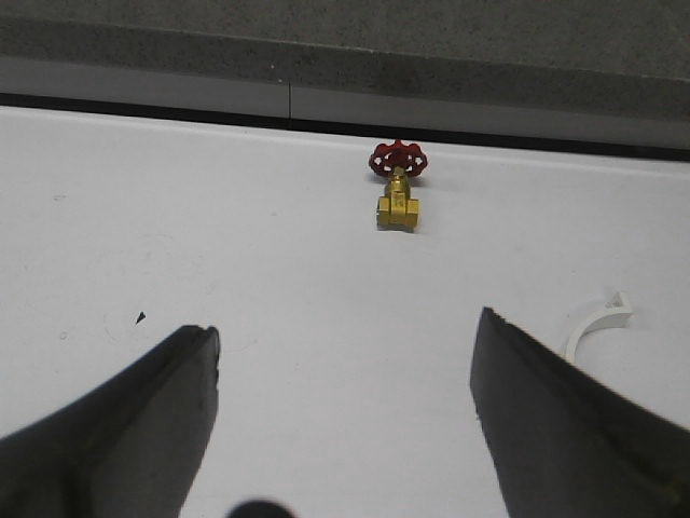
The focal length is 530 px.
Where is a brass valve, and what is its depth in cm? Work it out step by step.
Pixel: (396, 161)
Opposite edges: (387, 225), (401, 142)
Apparent size = √((401 − 387)² + (225 − 142)²) = 84 px
Actual size ≈ 7.3 cm
Depth = focal length × actual size / apparent size = 530 × 7.3 / 84 = 46.1 cm
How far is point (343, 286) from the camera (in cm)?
41.3
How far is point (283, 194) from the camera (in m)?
0.47
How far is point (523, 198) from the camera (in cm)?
49.1
